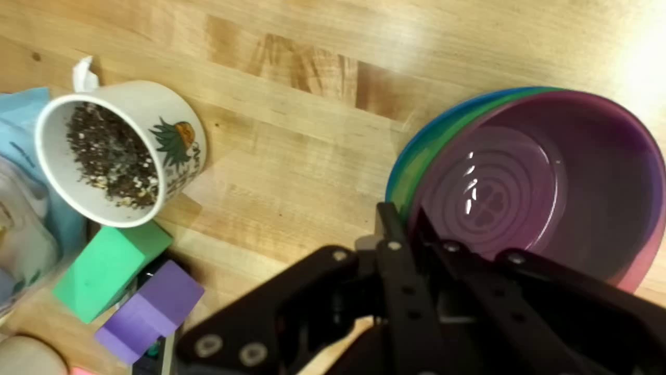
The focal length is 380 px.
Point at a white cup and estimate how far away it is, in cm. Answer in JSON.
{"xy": [146, 104], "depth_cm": 21.3}
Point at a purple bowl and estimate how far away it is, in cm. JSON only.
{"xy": [542, 184], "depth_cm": 20.4}
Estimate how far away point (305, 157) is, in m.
0.246
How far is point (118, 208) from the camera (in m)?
0.245
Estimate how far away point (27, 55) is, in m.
0.257
